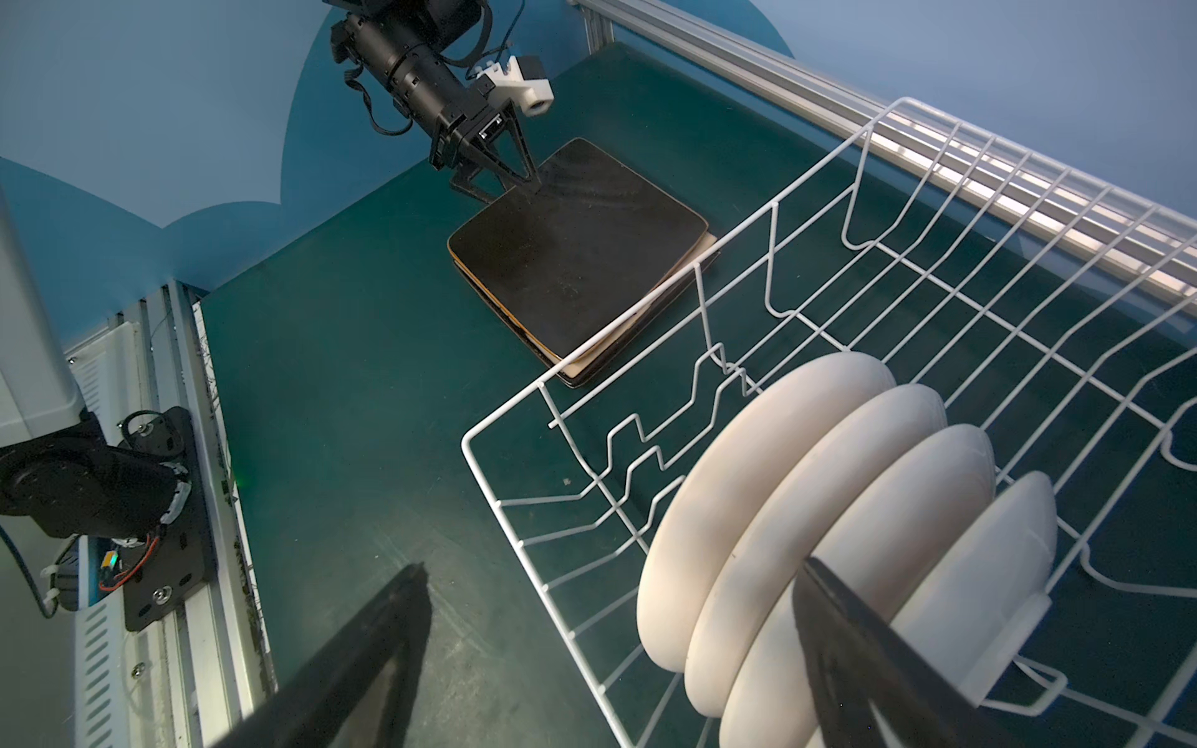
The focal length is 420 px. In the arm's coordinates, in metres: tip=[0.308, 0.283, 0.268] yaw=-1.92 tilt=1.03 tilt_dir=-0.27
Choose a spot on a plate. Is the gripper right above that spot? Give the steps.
Plate: at (812, 398)
Where the gripper would land: (635, 610)
Offset right in the picture ≈ 0.082 m
Offset up in the picture ≈ 0.071 m
Picture right, in the arm's axes = (cos(yaw), sin(yaw)) = (cos(-1.92), sin(-1.92)) = (-0.342, -0.940)
Picture up, in the arm's axes = (-sin(yaw), cos(yaw)) = (0.940, -0.342)
Move = offset right · picture right + offset up · picture up = 0.082 · (-0.342, -0.940) + 0.071 · (0.940, -0.342) = (0.039, -0.101) m
Goal = tip + move = (0.308, 0.283) + (0.039, -0.101) = (0.347, 0.182) m
Length of the move = √(0.039² + (-0.101)²) = 0.108 m
Lined up (within 0.02 m)? 0.108 ≥ 0.02, so no
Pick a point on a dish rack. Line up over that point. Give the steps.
Dish rack: at (941, 273)
Where the gripper would land: (635, 610)
Offset right in the picture ≈ 0.286 m
Offset up in the picture ≈ 0.254 m
Picture right, in the arm's axes = (cos(yaw), sin(yaw)) = (cos(-1.92), sin(-1.92)) = (-0.342, -0.940)
Picture up, in the arm's axes = (-sin(yaw), cos(yaw)) = (0.940, -0.342)
Move = offset right · picture right + offset up · picture up = 0.286 · (-0.342, -0.940) + 0.254 · (0.940, -0.342) = (0.141, -0.356) m
Goal = tip + move = (0.308, 0.283) + (0.141, -0.356) = (0.449, -0.073) m
Length of the move = √(0.141² + (-0.356)²) = 0.383 m
Lined up before the move (within 0.02 m)? 0.383 ≥ 0.02, so no
